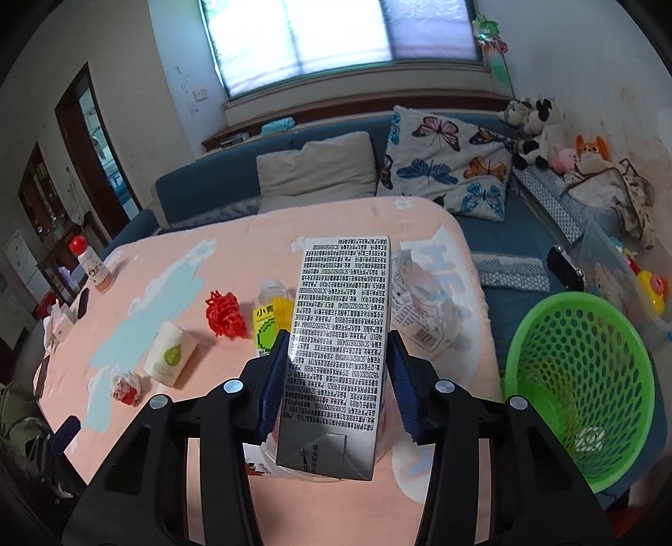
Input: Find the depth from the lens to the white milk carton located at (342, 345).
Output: About 95 millimetres
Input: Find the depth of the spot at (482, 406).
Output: About 65 millimetres
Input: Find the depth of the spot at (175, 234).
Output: About 665 millimetres
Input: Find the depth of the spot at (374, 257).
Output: About 105 millimetres
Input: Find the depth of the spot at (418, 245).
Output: About 413 millimetres
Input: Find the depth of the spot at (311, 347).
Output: About 97 millimetres
